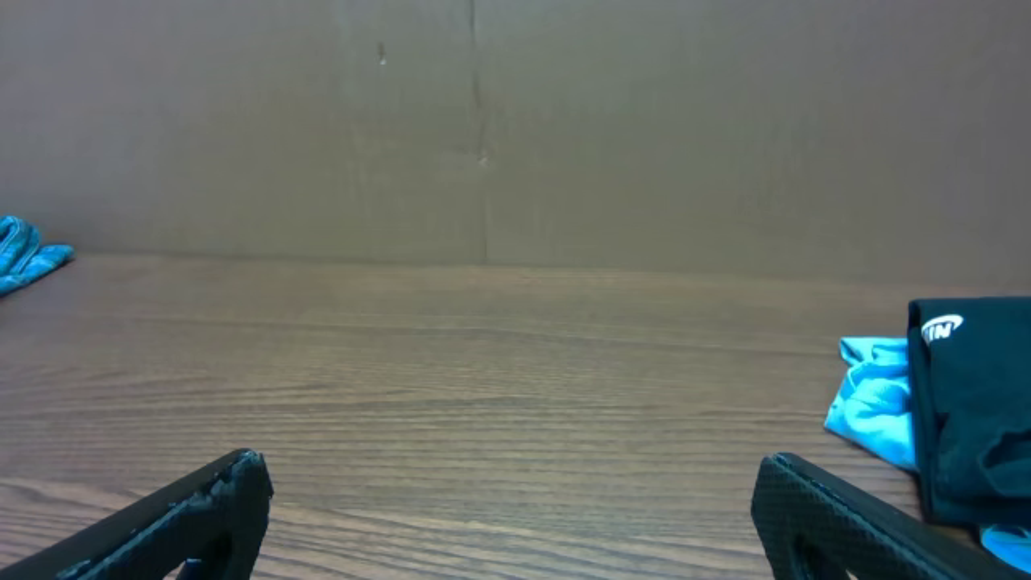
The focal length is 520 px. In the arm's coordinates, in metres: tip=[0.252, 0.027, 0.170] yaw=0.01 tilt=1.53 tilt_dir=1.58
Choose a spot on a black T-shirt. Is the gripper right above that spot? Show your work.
Black T-shirt: at (975, 405)
Where the gripper would land: below the picture
Gap right in the picture ~ 0.260 m
Gap up in the picture ~ 0.165 m
Picture right, in the arm's axes = (cos(yaw), sin(yaw)) = (cos(0.01), sin(0.01)) = (1.000, 0.010)
Picture up, in the arm's axes = (-sin(yaw), cos(yaw)) = (-0.010, 1.000)
Move = gap right * picture right + gap up * picture up = 0.260 * (1.000, 0.010) + 0.165 * (-0.010, 1.000) = (0.258, 0.168) m
Target = tip + move = (0.252, 0.027) + (0.258, 0.168) = (0.510, 0.195) m
Distance to move = sqrt(0.258**2 + 0.168**2) = 0.308 m
Lined up (within 0.02 m)? 0.308 >= 0.02, so no
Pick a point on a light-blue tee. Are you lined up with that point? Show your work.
Light-blue tee: at (870, 405)
Where the gripper would land: below the picture
Gap right in the picture ~ 0.245 m
Gap up in the picture ~ 0.219 m
Picture right, in the arm's axes = (cos(yaw), sin(yaw)) = (cos(0.01), sin(0.01)) = (1.000, 0.010)
Picture up, in the arm's axes = (-sin(yaw), cos(yaw)) = (-0.010, 1.000)
Move = gap right * picture right + gap up * picture up = 0.245 * (1.000, 0.010) + 0.219 * (-0.010, 1.000) = (0.243, 0.221) m
Target = tip + move = (0.252, 0.027) + (0.243, 0.221) = (0.495, 0.248) m
Distance to move = sqrt(0.243**2 + 0.221**2) = 0.328 m
Lined up (within 0.02 m)? 0.328 >= 0.02, so no
